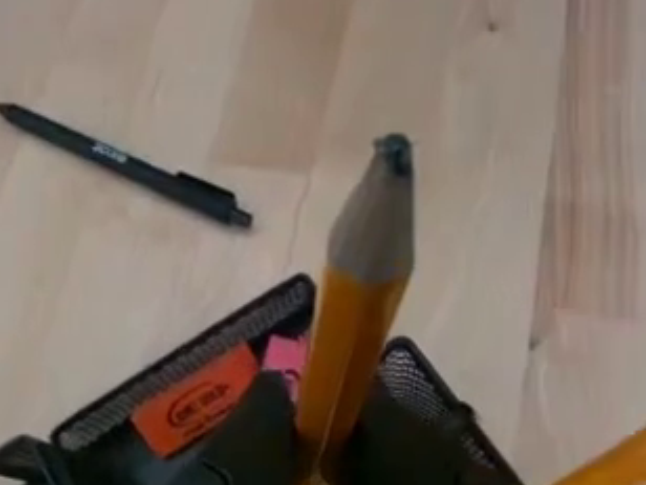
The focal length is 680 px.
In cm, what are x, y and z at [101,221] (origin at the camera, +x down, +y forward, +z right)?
(-1.0, 29.3, -9.9)

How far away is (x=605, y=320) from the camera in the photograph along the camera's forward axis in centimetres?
26.4

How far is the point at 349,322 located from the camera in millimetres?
74

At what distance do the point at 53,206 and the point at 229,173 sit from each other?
0.270 ft

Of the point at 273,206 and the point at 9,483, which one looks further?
the point at 273,206

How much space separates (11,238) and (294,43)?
16.0cm

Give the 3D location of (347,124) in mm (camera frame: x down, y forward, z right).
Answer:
(-51, 306, 9)

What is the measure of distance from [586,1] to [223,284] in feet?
0.67

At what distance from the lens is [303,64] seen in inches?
12.68

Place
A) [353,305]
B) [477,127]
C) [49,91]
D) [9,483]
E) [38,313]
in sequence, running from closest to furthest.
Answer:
[353,305]
[9,483]
[38,313]
[477,127]
[49,91]

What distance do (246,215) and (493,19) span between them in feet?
0.48

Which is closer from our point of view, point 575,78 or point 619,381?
point 619,381

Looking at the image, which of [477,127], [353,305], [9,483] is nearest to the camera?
[353,305]

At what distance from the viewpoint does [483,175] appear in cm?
29.2

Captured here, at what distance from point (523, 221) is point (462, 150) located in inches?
1.57

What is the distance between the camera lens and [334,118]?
1.012 ft

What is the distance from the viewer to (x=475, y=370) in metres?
0.26

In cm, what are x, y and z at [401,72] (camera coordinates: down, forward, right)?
(-7.6, 31.7, 3.4)

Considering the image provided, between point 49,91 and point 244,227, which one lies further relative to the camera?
point 49,91

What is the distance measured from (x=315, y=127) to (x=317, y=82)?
0.078 ft

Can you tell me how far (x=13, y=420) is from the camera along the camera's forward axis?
25.6 cm

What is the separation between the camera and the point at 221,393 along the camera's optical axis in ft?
0.78

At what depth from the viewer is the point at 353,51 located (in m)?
0.32
